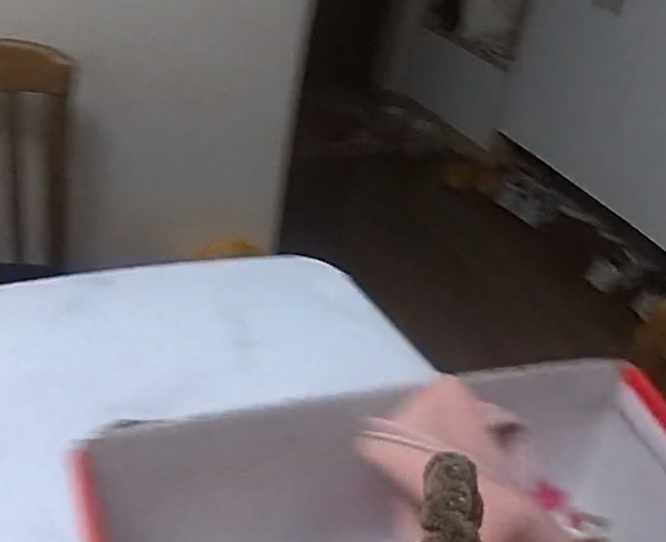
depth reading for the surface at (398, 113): 9.5 ft.
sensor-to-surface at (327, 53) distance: 9.9 ft.
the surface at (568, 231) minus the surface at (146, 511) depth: 7.1 ft.
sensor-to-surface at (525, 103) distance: 8.1 ft.
